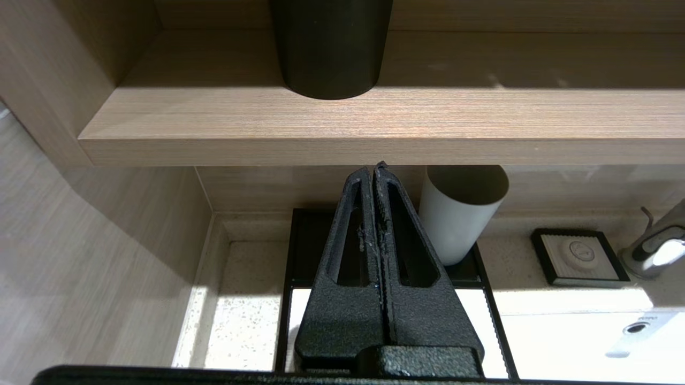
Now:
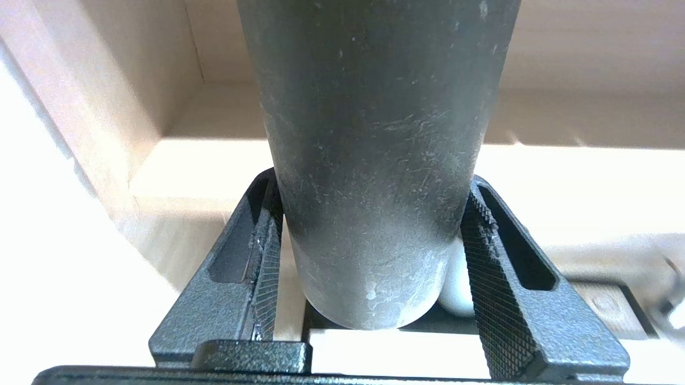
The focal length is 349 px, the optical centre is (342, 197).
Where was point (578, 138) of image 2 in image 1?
[562, 80]
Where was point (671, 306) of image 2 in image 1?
[644, 252]
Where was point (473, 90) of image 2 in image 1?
moved
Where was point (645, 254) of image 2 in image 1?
[622, 203]
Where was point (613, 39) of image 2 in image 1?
out of view
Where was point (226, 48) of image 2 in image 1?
out of view
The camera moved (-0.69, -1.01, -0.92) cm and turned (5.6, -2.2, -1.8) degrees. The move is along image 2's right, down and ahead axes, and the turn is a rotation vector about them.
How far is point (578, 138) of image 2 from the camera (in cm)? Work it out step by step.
Same point in image 1: (562, 80)
Lens distortion: small
With the camera's turn undone = (562, 80) rotated by (-5.6, 2.2, 1.8) degrees = (578, 121)
Disparity in y = 121 − 138 = -17 px
Pixels from centre = 121 − 197 = -76 px
Depth = (focal length × move down − pixels from centre × move ahead) ÷ disparity = (349 × (-1.01) − (-76) × (-0.92)) ÷ (-17) = (-352.49 − 69.92) ÷ (-17) = -422.41 ÷ (-17) = 24.8 cm
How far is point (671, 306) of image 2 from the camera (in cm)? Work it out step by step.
Same point in image 1: (644, 252)
Lens distortion: small
With the camera's turn undone = (644, 252) rotated by (-5.6, 2.2, 1.8) degrees = (673, 301)
Disparity in y = 301 − 306 = -5 px, too small to triangulate
Depth ≈ 43.4 cm
